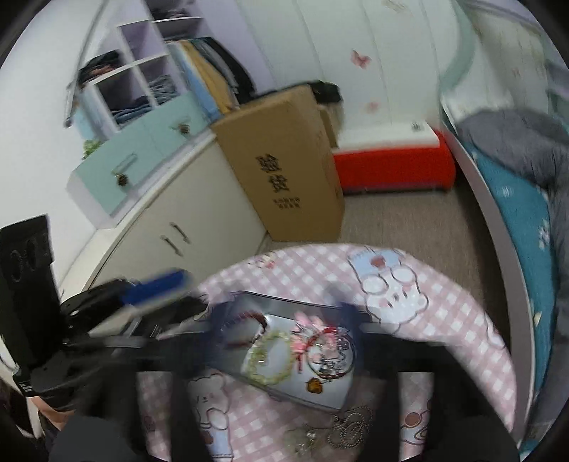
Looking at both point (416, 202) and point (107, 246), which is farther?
point (416, 202)

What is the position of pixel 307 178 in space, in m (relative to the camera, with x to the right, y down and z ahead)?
(0.111, -0.254, 1.023)

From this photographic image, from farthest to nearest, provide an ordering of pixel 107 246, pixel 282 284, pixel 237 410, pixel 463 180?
pixel 463 180 → pixel 107 246 → pixel 282 284 → pixel 237 410

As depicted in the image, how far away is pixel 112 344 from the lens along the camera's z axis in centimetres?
8.0

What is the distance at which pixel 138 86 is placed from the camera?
0.69m

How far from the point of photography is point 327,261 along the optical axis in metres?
0.31

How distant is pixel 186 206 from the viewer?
868 millimetres

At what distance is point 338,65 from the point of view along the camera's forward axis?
1.08 m

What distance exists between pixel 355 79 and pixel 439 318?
1.46 metres

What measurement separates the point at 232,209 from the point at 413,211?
106.0 cm

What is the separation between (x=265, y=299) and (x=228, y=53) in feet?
4.87

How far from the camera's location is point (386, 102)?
1163 mm

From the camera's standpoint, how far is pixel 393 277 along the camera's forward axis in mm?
247

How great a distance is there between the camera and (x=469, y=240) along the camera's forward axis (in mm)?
875

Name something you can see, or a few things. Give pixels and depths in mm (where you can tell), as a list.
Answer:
- grey metal box [270, 302]: 232 mm
- pale green bead bracelet [270, 351]
- round pink checked table [320, 262]: 314 mm

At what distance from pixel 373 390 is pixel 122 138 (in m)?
1.03

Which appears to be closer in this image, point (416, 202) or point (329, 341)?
point (329, 341)

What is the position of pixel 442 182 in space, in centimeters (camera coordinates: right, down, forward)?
(100.0, -30.6, 109.2)
